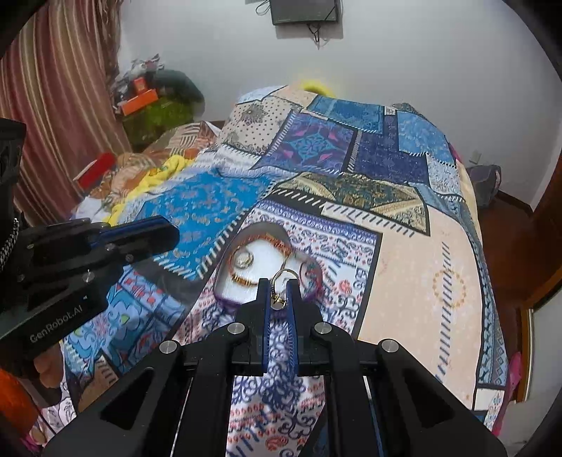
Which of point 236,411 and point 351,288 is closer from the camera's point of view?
point 236,411

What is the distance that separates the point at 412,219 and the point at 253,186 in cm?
27.4

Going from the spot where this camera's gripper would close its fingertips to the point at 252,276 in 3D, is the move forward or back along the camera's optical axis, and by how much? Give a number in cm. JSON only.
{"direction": "forward", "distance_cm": 7.8}

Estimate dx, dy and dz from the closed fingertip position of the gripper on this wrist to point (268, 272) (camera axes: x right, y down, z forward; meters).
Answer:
(-0.006, 0.003, 0.081)

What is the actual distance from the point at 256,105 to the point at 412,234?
0.568m

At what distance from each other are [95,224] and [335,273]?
22.9 cm

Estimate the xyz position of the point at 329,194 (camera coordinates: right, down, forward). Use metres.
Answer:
(0.081, -0.055, 0.306)

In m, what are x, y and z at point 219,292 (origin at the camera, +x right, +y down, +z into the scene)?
(-0.049, 0.054, 0.186)

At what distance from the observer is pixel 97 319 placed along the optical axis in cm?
19.6

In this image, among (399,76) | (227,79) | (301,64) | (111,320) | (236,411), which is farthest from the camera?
(227,79)

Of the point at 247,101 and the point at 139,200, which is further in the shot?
the point at 247,101

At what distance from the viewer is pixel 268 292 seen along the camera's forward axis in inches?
4.26

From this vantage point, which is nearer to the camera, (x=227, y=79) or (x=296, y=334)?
(x=296, y=334)

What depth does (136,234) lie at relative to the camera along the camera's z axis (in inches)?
4.33

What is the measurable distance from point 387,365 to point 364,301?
0.518 ft

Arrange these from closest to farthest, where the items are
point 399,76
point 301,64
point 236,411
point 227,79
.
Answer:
point 236,411 < point 399,76 < point 301,64 < point 227,79

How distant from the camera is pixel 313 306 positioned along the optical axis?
9.7 centimetres

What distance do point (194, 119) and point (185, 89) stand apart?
0.368 m

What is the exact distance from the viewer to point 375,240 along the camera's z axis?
0.249m

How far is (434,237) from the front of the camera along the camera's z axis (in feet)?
0.809

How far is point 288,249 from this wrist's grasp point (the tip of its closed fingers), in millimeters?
96

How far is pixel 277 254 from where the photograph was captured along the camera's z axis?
0.737ft

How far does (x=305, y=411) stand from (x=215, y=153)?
1.971 feet

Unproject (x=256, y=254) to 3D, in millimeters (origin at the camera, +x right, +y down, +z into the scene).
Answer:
(-18, 23, 224)

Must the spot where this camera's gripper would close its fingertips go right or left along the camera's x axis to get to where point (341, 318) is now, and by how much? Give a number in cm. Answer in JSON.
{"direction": "right", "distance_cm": 6.5}

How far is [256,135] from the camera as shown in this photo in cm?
55.3

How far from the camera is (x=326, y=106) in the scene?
0.647 m
